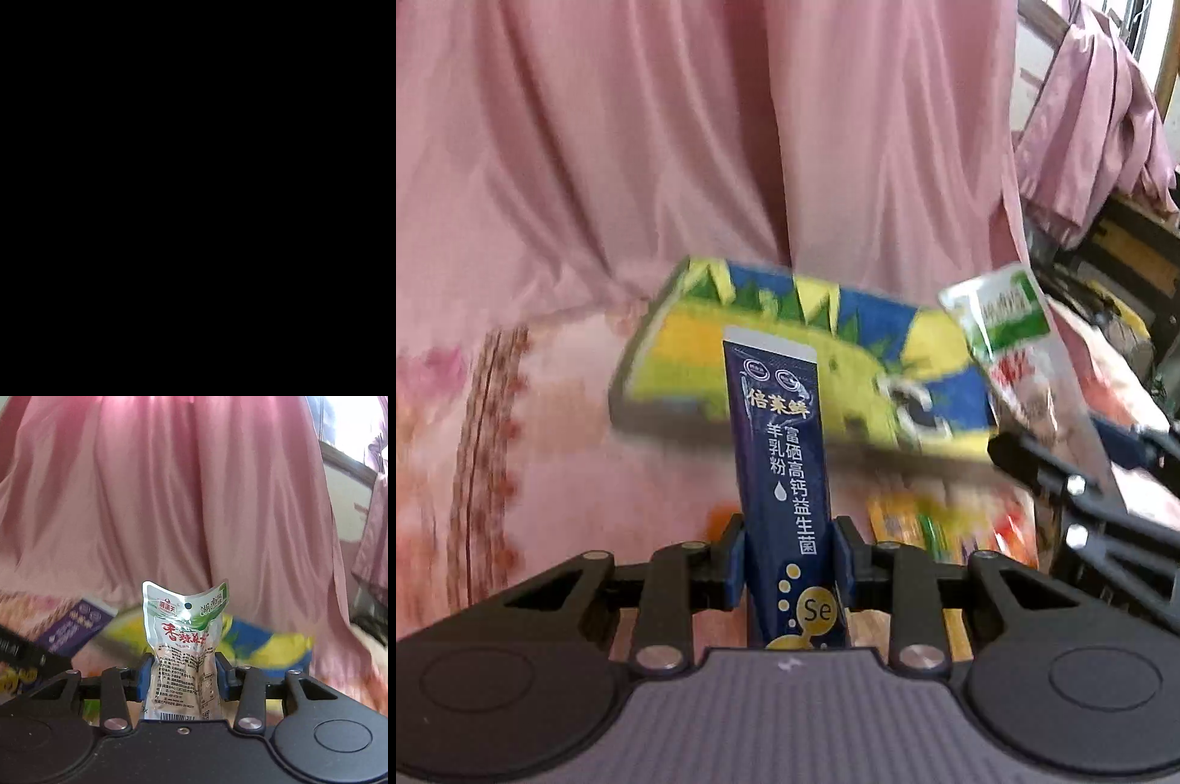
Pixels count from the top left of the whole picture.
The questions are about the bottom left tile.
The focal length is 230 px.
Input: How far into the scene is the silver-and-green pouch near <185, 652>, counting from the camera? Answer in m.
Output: Approximately 0.145 m.
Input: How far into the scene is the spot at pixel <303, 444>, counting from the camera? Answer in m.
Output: Approximately 0.419 m.
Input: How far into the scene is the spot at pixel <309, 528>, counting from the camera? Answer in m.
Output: Approximately 0.482 m.
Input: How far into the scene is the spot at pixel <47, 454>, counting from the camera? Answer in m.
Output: Approximately 0.457 m.
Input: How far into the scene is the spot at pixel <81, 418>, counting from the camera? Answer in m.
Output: Approximately 0.491 m.
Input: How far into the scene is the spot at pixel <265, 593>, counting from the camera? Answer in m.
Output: Approximately 0.515 m.
